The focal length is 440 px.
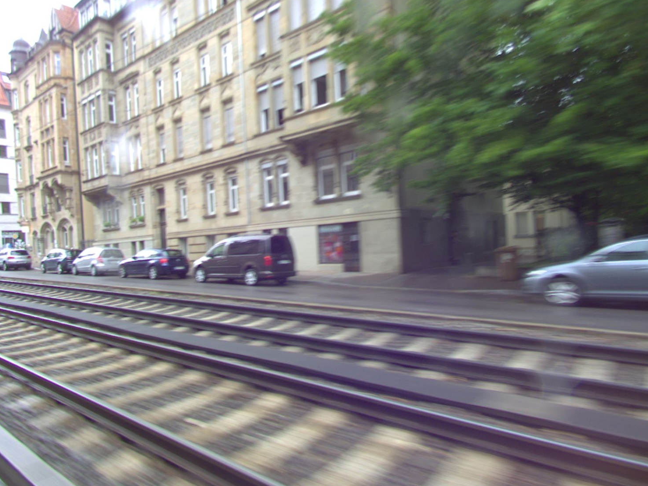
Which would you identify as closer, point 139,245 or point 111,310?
point 111,310

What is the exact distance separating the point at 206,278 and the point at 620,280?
43.6ft

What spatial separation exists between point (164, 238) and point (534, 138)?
909 inches

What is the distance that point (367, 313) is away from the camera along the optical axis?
323 inches

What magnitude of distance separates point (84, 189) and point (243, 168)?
53.0 feet

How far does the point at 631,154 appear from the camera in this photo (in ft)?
29.2

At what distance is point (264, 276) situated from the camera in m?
15.2

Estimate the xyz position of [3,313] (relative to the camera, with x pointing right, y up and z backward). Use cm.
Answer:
(-736, -157, -957)

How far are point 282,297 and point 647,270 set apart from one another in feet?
25.8

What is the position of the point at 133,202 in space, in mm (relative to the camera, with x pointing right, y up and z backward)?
(-13220, 2758, -29656)

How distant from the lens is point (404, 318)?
7699 millimetres

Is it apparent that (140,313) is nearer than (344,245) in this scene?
Yes

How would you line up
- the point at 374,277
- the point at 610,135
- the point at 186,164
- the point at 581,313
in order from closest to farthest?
the point at 581,313
the point at 610,135
the point at 374,277
the point at 186,164

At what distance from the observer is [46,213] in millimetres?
38225

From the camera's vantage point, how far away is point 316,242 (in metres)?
19.7

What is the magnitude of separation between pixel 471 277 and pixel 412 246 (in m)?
2.98

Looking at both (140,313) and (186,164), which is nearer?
(140,313)

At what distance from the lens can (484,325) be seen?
6.93 m

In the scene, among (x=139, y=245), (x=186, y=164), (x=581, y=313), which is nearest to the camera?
(x=581, y=313)

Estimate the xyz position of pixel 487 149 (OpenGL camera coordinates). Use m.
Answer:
(3.88, 2.16, -10.84)

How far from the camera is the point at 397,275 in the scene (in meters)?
17.3

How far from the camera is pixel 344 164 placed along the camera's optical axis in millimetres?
19128

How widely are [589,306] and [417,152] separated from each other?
501 cm
